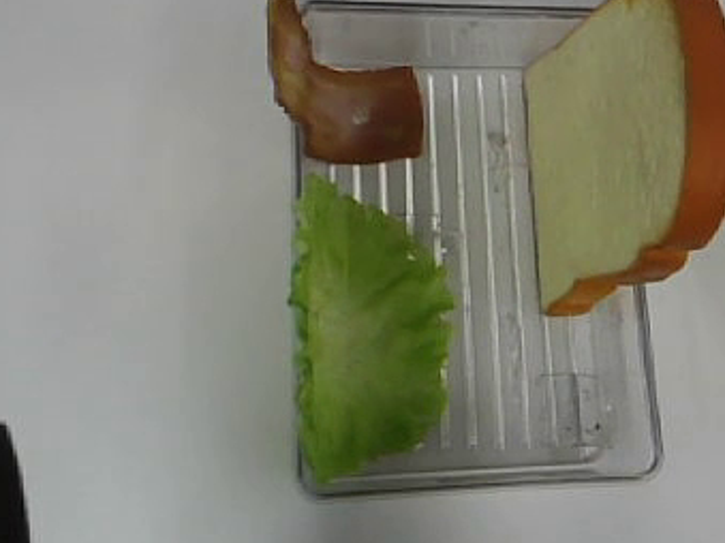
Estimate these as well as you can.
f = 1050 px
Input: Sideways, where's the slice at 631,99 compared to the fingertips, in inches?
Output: 2.6 right
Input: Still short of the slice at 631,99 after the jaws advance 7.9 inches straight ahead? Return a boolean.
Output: true
